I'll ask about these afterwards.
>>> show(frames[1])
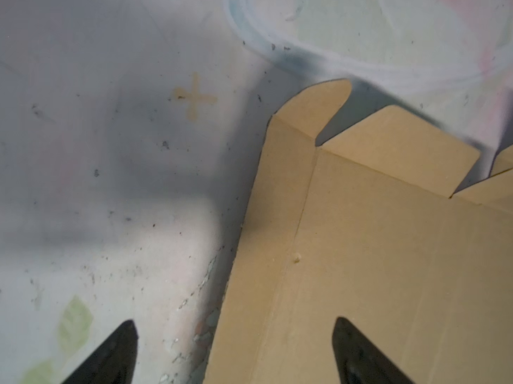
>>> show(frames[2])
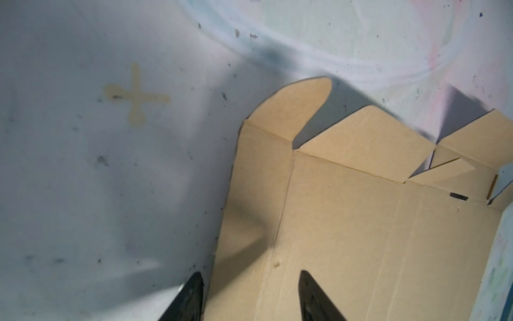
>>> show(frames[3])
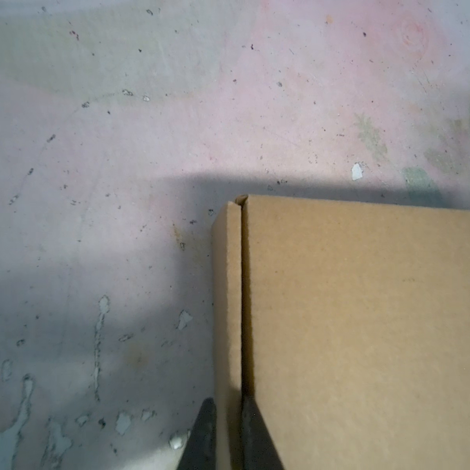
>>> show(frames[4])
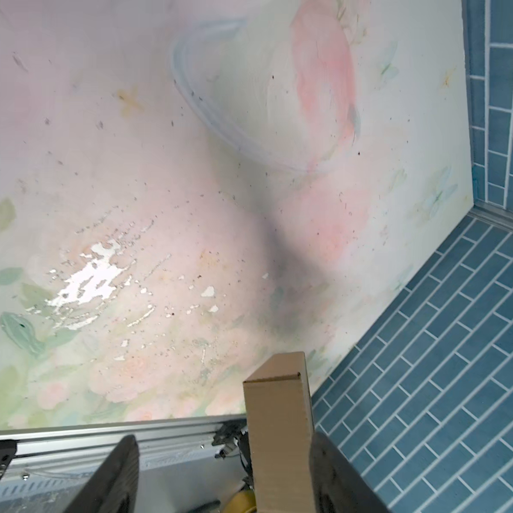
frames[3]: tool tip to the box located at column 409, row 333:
8.8 centimetres.
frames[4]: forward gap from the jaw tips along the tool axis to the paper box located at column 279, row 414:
7.6 centimetres.
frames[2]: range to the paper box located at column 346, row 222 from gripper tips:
8.7 centimetres.
